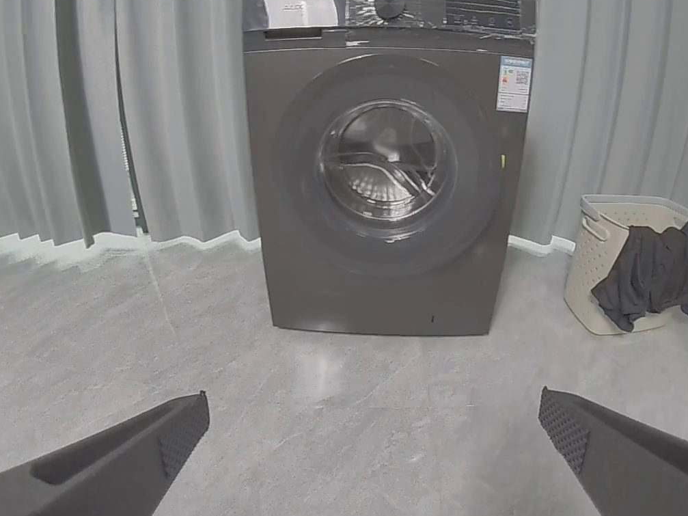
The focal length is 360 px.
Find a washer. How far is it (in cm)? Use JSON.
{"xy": [387, 98], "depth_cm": 69.0}
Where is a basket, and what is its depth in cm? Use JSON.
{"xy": [592, 247], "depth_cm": 89.2}
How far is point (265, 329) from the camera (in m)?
0.963
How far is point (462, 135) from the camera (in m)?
0.684
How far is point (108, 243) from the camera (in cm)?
135.1
